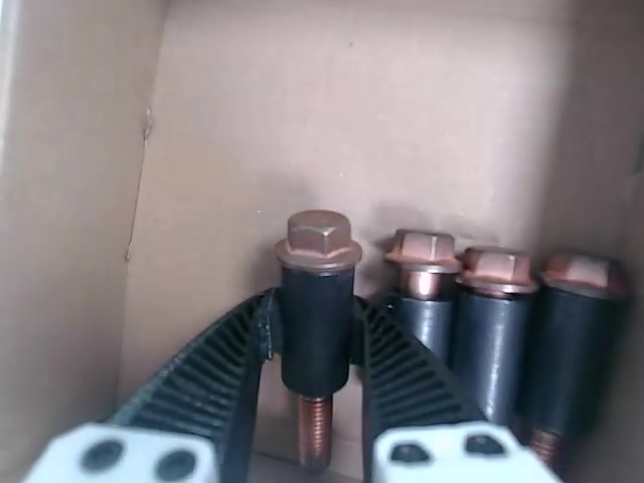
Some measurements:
1. The copper bolt seen at (317, 238) — depth?
about 11.3 cm
2. Let me know the depth of point (55, 222).
about 12.3 cm
3. Which of the two, the black sleeve seen at (315, 347) or point (350, 469), is further from the camera?
point (350, 469)
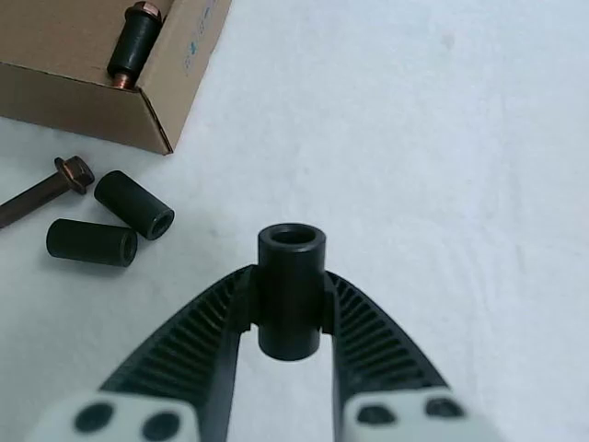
4. The upright black sleeve seen at (291, 276) — depth?
about 12.1 cm
5. Let me know the depth of point (28, 299).
about 19.4 cm
6. Which of the two, point (47, 250) or point (565, 95), is further from the camera?
point (565, 95)
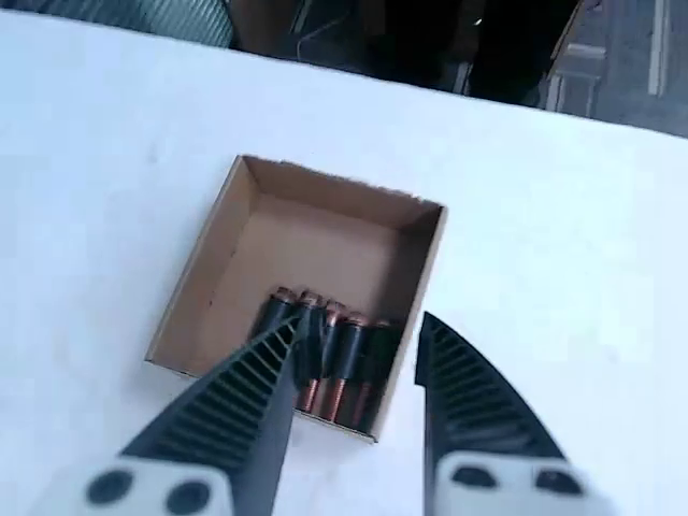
7. The cardboard box seen at (323, 243) — depth?
about 36.1 cm
8. Let me know the depth of point (89, 364).
about 35.0 cm
